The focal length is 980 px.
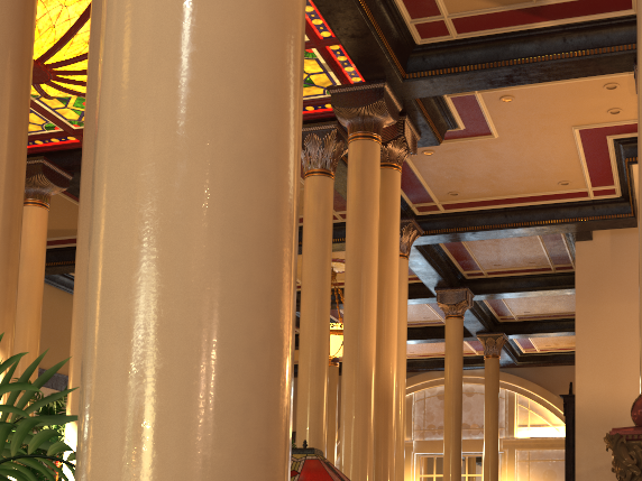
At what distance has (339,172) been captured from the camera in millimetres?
13297

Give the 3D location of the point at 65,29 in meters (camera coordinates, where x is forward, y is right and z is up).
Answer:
(9.76, -2.36, 1.88)

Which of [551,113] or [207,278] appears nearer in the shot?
[207,278]

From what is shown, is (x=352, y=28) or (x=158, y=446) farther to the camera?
(x=352, y=28)

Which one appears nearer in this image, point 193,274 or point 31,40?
point 193,274

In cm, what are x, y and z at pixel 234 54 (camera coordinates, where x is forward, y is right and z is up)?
(166, -14, 29)

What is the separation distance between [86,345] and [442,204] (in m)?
13.8

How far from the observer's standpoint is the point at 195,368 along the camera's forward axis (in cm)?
150

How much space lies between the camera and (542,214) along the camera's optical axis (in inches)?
595

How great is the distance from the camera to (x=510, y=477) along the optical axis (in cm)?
2564

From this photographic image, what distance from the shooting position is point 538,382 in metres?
26.3

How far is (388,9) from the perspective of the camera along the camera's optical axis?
32.8ft

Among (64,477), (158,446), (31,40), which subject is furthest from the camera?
(31,40)

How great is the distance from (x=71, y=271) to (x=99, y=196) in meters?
17.2

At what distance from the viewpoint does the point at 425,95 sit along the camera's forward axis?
36.5ft

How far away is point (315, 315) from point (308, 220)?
1.16 m

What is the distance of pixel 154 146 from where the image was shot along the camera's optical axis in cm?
161

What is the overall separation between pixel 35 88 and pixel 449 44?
4.24 m

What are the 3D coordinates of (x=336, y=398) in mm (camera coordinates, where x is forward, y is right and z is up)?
(23334, 402, -3778)

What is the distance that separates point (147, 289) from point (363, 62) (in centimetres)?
915

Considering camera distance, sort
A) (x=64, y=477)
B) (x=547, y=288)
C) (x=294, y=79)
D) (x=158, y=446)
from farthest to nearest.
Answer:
1. (x=547, y=288)
2. (x=64, y=477)
3. (x=294, y=79)
4. (x=158, y=446)

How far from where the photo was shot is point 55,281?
19.3 meters

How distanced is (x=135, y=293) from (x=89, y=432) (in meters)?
0.23
